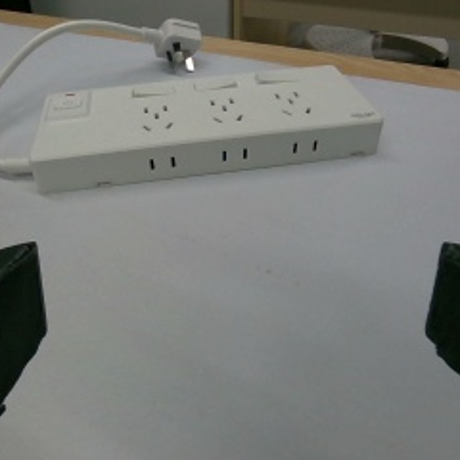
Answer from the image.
Operator: Next: overall length of the strip.
Robot: 8.3 inches.
